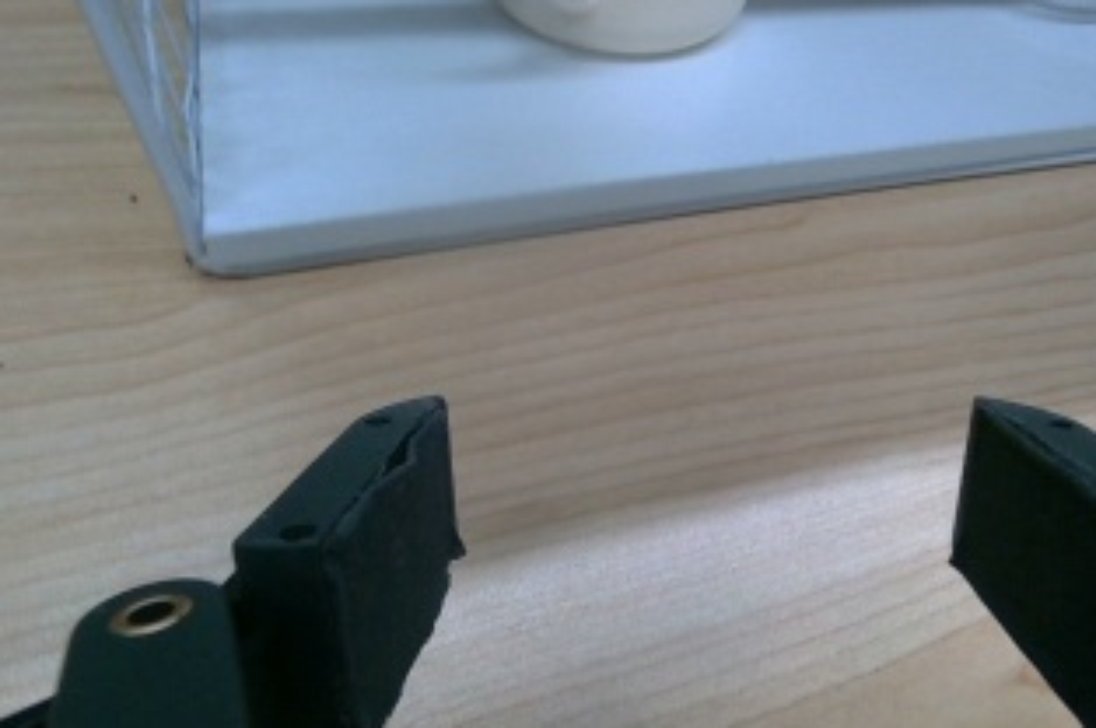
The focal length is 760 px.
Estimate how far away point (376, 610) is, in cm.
7.5
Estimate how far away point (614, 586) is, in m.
0.143
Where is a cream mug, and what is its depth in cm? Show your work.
Position in the image: (628, 19)
Edges: (516, 19), (733, 19)
Span in the image = 733 - 516 = 217 px
Actual span ~ 6.6 cm
Distance from the camera = focal length * actual span / span in the image = 760 * 6.6 / 217 = 23.1 cm
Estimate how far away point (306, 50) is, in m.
0.212
